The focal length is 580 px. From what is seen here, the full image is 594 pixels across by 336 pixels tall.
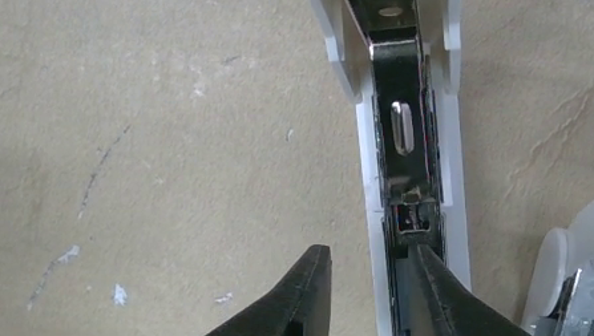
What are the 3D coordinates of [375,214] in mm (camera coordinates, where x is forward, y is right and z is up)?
(159, 22, -13)

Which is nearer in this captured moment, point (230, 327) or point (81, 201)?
point (230, 327)

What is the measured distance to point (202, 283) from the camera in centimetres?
19.5

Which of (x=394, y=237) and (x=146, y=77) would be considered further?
(x=146, y=77)

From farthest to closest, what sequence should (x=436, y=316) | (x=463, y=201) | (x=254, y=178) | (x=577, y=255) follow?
(x=254, y=178), (x=463, y=201), (x=577, y=255), (x=436, y=316)

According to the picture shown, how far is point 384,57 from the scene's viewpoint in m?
0.14

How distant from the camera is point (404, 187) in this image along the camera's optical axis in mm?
148

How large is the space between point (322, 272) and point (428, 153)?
44 mm

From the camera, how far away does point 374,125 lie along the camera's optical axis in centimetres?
14.7

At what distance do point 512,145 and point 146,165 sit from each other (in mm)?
116

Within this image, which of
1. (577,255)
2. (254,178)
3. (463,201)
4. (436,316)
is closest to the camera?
(436,316)

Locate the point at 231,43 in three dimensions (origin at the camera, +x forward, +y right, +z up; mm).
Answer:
(184, -19, 38)

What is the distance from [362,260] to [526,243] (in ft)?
0.17

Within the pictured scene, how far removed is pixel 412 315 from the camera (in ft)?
0.41

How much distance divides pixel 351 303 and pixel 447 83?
3.13 inches

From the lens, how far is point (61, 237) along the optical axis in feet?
0.67

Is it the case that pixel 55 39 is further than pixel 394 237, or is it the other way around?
pixel 55 39

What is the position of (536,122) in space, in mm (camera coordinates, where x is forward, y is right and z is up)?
(166, 72, 14)

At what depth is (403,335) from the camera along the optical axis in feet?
0.53

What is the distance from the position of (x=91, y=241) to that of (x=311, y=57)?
0.315 feet

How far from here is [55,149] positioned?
0.661 feet

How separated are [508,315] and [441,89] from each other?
0.08 metres

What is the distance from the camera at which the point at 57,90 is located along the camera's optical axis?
0.653ft
